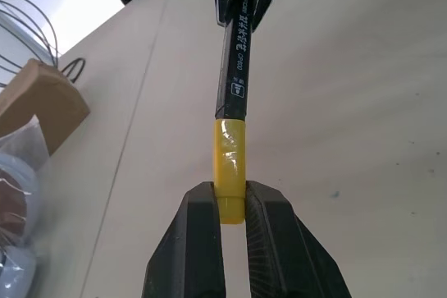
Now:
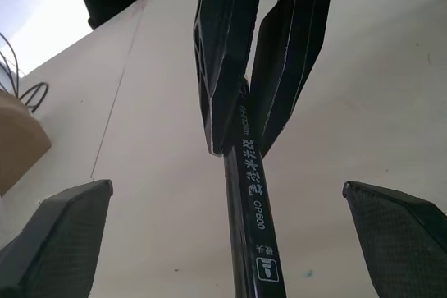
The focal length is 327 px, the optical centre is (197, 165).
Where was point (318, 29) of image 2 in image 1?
moved
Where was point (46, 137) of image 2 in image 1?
[85, 104]
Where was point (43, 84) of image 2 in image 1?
[80, 60]
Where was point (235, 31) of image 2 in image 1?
moved
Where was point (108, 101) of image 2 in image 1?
[141, 67]
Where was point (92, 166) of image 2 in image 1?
[127, 125]
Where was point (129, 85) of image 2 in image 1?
[160, 51]
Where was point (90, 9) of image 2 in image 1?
out of view
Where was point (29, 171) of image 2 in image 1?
[71, 135]
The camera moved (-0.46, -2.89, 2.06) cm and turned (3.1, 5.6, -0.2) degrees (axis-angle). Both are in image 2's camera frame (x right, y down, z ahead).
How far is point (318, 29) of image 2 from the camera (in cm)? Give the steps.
In image 1: it moved, so can't triangulate
Depth ≈ 10.8 cm
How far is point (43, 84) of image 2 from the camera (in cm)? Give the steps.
In image 1: (80, 60)
Lens distortion: small
Corrected for the turn = (80, 60) rotated by (-3.1, -5.6, 0.2) degrees = (45, 75)
Shift in y = 75 - 84 = -9 px, too small to triangulate
Depth ≈ 66.4 cm
